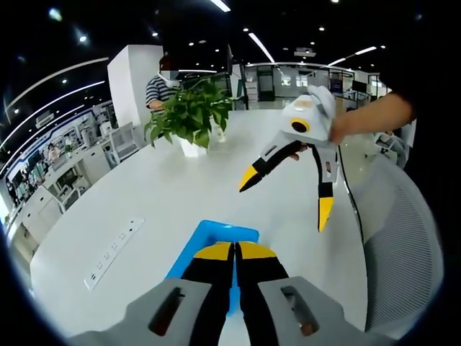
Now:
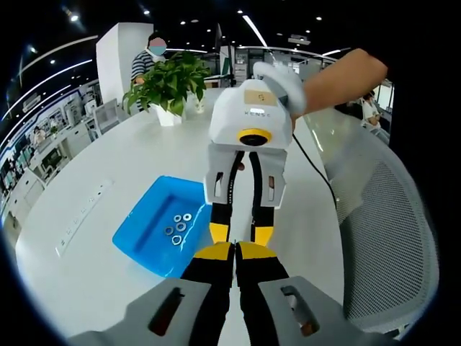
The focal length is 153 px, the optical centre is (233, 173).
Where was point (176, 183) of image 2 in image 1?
[219, 226]
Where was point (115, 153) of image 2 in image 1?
[141, 185]
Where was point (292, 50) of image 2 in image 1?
[299, 64]
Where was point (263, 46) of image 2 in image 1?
[271, 62]
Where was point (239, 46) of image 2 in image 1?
[247, 64]
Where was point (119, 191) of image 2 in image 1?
[153, 229]
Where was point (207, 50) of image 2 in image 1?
[216, 69]
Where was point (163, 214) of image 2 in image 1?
hidden
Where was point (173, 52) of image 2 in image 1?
[185, 74]
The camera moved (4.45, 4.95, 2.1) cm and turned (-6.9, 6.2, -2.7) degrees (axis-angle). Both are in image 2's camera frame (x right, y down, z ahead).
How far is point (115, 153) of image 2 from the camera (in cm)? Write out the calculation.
In image 1: (141, 185)
Lens distortion: too large to triangulate
Estimated depth ≈ 48.4 cm
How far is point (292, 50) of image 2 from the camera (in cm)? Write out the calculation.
In image 1: (299, 64)
Lens distortion: too large to triangulate
Estimated depth ≈ 416.0 cm
